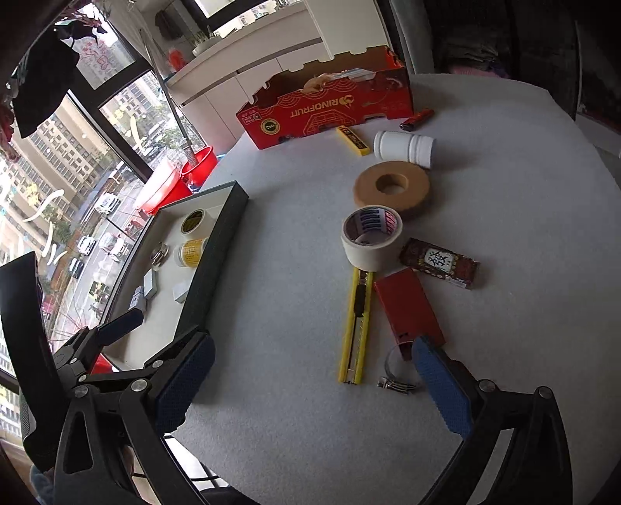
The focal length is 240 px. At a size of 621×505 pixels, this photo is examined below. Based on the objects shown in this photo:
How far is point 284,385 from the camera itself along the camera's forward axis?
0.584 ft

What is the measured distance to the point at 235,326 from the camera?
225 mm

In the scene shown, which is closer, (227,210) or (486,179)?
(486,179)

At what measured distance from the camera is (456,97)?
0.295m

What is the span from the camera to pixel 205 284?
0.803 ft

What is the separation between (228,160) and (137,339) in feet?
1.228

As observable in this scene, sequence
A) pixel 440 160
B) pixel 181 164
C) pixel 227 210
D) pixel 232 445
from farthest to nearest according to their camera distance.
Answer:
pixel 181 164
pixel 227 210
pixel 440 160
pixel 232 445

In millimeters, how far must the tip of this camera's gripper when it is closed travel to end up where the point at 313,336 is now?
67

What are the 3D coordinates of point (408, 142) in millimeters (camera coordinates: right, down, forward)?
(102, -133, 219)

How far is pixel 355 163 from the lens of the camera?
28.4 centimetres

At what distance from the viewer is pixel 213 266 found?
258 mm

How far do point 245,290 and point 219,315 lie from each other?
0.130 ft

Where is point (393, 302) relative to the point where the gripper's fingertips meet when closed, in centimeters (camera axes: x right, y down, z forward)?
(5.9, -0.9, 4.2)

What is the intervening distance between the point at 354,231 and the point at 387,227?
3.1cm

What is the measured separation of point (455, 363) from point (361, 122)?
369 mm

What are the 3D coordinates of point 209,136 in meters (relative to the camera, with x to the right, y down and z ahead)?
(-0.761, -0.945, 1.444)

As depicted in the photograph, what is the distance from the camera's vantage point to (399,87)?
26.0 cm

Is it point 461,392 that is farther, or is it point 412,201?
point 412,201

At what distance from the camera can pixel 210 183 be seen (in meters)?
0.412

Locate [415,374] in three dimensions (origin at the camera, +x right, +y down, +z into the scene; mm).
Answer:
(73, 77, 147)

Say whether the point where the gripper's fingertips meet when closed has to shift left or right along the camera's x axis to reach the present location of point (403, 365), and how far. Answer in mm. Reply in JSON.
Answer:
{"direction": "right", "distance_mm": 64}

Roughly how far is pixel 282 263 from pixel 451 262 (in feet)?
0.526

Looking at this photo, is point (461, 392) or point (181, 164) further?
point (181, 164)

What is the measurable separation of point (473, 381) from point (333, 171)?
10.98 inches

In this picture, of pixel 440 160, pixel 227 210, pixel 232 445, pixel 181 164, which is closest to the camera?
pixel 232 445

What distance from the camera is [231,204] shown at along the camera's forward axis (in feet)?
0.951

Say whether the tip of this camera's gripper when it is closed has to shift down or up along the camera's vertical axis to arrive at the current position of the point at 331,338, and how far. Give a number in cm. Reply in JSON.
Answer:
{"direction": "down", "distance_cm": 2.2}
